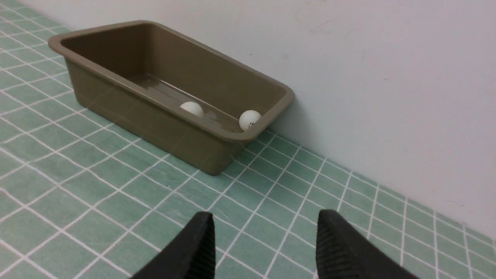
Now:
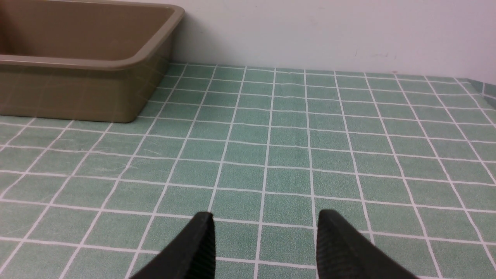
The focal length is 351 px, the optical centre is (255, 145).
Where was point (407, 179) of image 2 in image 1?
out of view
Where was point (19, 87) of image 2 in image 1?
[143, 115]
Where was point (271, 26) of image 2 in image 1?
[363, 135]
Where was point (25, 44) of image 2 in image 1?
[154, 67]
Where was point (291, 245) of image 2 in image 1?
out of view
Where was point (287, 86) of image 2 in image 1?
[357, 195]
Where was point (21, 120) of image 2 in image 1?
[129, 135]
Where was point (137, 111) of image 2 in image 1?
[223, 168]
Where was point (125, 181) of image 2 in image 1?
hidden
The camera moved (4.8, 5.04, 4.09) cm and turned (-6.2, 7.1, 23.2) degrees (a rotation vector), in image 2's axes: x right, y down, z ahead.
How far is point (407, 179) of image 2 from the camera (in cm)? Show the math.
In image 1: out of view, so can't triangulate
Depth by eye: about 35.1 cm
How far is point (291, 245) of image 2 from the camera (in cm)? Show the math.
In image 1: out of view, so can't triangulate
Depth by eye: about 28.4 cm
